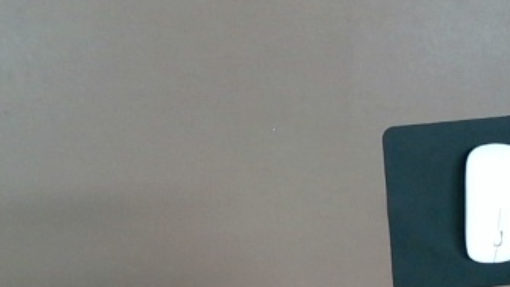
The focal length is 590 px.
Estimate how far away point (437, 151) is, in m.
0.548
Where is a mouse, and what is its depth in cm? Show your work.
Location: (498, 175)
Endpoints: (497, 143), (497, 261)
Span in the image = 261 - 143 = 118 px
True span ≈ 11.0 cm
Distance from the camera = focal length × true span / span in the image = 590 × 11.0 / 118 = 55.0 cm
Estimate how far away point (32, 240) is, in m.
0.561
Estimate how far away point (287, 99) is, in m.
0.542
